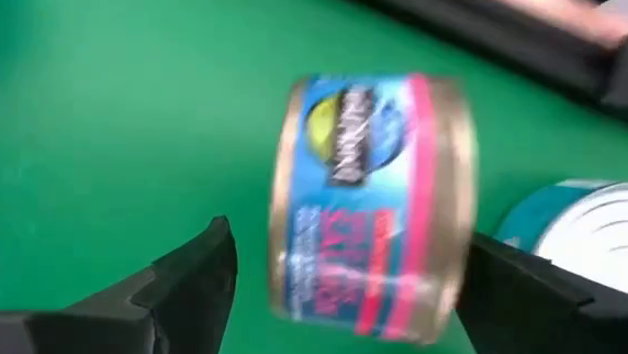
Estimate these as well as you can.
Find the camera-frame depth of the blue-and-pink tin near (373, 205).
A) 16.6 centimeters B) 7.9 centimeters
B
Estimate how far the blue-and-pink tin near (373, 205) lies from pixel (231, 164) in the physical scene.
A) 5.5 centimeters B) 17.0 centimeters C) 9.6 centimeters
C
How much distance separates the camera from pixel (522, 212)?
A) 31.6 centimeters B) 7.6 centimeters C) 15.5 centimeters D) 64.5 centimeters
C
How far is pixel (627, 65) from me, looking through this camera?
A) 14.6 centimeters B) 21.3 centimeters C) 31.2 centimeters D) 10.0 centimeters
A
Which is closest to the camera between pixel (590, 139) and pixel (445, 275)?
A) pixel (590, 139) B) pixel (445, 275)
B
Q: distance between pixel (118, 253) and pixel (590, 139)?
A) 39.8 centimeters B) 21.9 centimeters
B
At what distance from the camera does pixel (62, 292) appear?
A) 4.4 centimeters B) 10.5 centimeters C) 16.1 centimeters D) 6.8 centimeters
C
